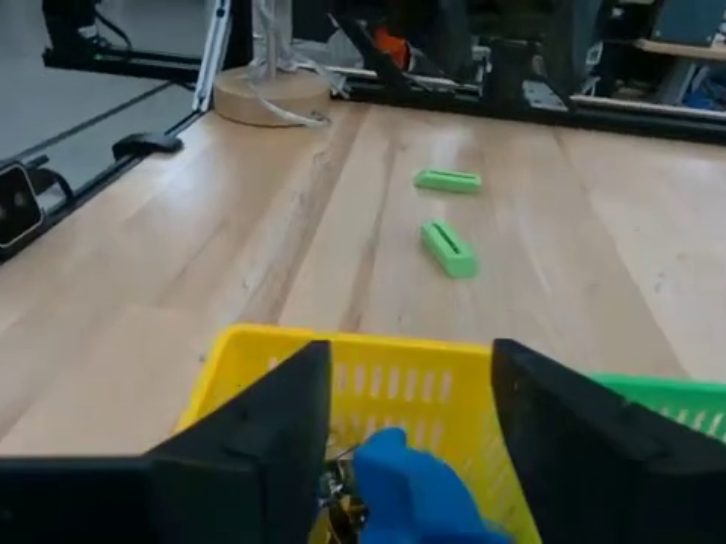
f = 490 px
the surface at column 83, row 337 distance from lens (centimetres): 26.0
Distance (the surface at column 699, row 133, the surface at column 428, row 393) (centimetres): 63.1
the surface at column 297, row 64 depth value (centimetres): 63.5
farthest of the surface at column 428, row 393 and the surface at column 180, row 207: surface at column 180, row 207
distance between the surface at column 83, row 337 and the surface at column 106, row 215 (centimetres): 13.9
